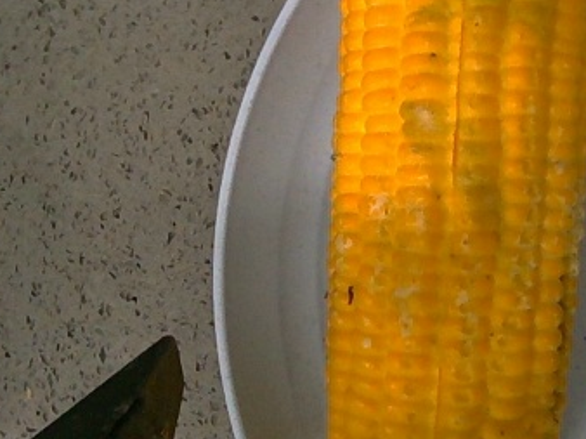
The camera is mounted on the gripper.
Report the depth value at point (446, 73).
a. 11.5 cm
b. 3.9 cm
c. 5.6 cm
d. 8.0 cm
a

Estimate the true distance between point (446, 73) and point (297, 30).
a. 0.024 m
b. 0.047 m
b

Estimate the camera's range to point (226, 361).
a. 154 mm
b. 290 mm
a

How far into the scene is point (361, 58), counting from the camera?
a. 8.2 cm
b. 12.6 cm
b

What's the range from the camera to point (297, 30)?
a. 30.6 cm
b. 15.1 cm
b

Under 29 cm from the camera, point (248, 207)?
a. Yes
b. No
a

